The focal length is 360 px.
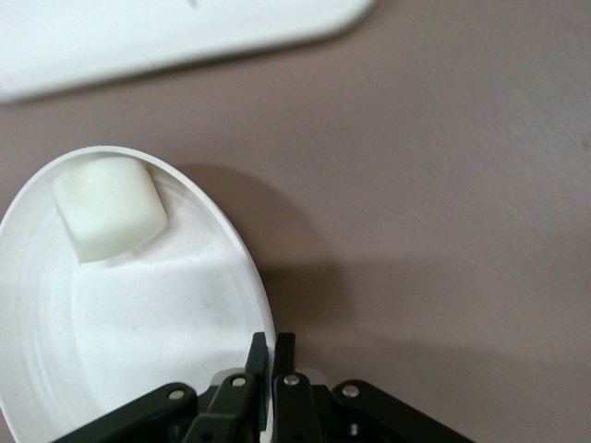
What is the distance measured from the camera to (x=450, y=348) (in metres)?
0.161

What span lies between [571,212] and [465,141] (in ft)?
0.166

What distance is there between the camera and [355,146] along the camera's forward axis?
175 millimetres

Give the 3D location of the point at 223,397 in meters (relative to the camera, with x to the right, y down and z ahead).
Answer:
(-0.023, 0.054, 0.109)

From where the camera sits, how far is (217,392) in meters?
0.112

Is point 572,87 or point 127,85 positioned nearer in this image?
point 572,87

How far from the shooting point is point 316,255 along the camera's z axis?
18.3 cm

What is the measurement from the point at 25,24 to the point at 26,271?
0.177 m

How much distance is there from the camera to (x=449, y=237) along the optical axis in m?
0.161

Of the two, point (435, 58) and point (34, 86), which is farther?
point (34, 86)

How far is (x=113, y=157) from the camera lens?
174mm

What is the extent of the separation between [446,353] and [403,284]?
36mm

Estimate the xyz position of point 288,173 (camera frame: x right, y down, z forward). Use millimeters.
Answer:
(-5, -26, 187)

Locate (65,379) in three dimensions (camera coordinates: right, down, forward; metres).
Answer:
(-0.138, 0.093, 0.209)

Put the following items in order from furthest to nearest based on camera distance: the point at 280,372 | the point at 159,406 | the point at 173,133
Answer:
the point at 173,133
the point at 280,372
the point at 159,406

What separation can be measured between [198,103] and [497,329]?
19.2 cm

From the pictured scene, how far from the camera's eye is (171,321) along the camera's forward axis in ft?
0.634

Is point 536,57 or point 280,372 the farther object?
point 536,57

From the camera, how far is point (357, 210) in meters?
0.175

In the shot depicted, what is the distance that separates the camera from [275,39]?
0.184 m

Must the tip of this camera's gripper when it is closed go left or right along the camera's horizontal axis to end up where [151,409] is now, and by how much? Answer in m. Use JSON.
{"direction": "left", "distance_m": 0.031}

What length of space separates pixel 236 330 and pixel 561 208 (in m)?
0.155

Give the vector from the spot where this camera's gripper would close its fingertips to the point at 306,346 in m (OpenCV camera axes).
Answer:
(0.015, 0.005, 0.022)

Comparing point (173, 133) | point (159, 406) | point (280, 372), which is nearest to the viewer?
point (159, 406)

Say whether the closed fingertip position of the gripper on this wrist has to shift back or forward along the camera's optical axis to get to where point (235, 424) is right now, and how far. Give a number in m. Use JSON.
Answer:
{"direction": "back", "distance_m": 0.074}

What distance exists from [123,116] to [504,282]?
233 mm

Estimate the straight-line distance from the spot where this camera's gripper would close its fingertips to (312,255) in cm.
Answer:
5.1
